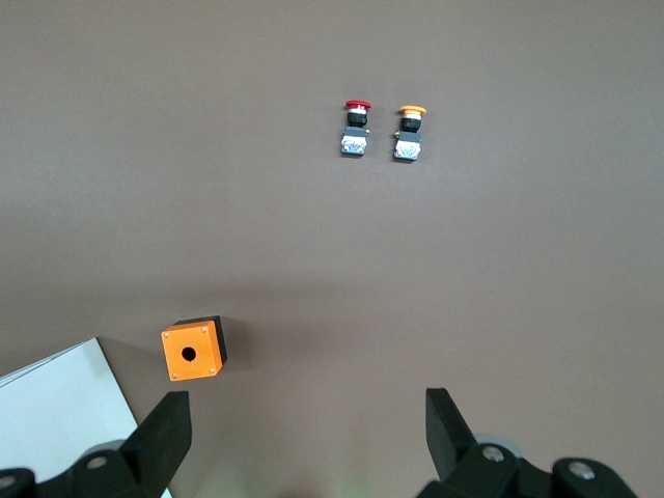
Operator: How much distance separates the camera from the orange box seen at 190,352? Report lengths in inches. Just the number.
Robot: 23.9
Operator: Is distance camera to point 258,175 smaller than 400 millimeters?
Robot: No.
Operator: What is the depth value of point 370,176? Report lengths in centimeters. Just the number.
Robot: 62.8
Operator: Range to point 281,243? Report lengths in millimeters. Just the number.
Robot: 642
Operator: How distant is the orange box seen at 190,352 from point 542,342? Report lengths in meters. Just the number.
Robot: 0.560
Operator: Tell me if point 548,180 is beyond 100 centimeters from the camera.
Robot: No.
